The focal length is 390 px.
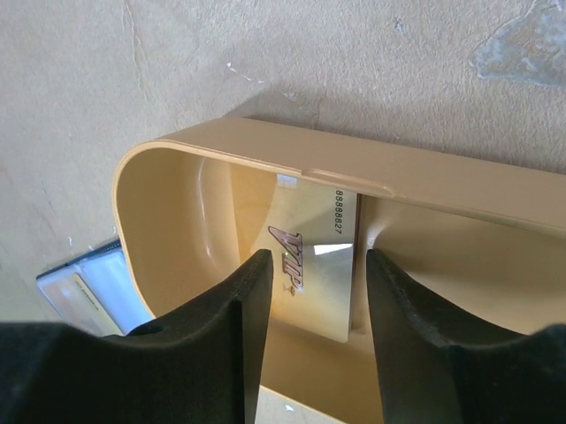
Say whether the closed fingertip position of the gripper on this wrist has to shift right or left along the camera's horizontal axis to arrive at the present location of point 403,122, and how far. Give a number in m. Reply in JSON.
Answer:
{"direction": "right", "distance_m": 0.026}

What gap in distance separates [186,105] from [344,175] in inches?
3.87

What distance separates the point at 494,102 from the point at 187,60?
0.385ft

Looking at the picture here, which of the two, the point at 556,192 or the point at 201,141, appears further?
the point at 201,141

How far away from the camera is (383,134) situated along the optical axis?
0.429 ft

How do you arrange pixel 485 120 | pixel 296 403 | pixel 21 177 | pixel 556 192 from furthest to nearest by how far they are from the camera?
pixel 21 177, pixel 296 403, pixel 485 120, pixel 556 192

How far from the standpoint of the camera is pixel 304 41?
132mm

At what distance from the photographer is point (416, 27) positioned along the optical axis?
11.2 centimetres

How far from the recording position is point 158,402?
0.05 m

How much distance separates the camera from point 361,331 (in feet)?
0.54

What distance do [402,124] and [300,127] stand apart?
36 mm

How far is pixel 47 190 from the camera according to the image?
26.2 cm

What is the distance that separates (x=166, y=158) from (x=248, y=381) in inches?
3.79

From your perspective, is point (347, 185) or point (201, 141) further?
point (201, 141)

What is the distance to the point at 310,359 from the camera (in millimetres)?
167

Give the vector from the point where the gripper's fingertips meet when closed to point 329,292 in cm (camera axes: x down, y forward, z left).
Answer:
(1.6, 0.8, -0.5)

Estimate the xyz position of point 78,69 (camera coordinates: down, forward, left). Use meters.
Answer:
(-0.069, 0.197, 0.098)

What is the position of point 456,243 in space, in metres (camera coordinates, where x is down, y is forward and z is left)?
(0.011, 0.128, -0.061)

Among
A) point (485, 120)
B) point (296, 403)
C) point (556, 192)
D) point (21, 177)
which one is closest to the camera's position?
point (556, 192)

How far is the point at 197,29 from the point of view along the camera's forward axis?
0.15 m

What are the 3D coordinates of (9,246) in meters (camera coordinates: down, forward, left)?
(0.029, 0.333, 0.220)

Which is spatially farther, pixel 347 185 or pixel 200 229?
pixel 200 229

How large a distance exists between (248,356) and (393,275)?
1.83 inches

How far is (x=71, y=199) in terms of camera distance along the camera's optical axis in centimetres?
25.2

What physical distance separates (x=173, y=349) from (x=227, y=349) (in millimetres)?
31

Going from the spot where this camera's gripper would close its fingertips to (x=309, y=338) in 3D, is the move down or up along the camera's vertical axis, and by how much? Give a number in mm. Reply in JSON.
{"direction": "down", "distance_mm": 41}

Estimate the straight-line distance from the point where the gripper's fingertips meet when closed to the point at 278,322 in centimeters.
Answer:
5.0
